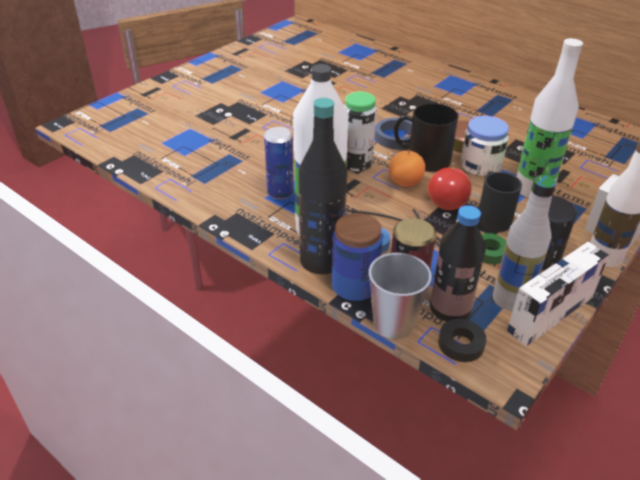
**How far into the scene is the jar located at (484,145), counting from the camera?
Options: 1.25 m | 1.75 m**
1.25 m

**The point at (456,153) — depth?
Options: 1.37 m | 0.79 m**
1.37 m

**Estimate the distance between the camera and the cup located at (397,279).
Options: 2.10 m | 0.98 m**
0.98 m

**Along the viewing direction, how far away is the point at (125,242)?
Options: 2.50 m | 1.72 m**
2.50 m

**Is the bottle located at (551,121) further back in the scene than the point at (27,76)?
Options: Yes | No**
No

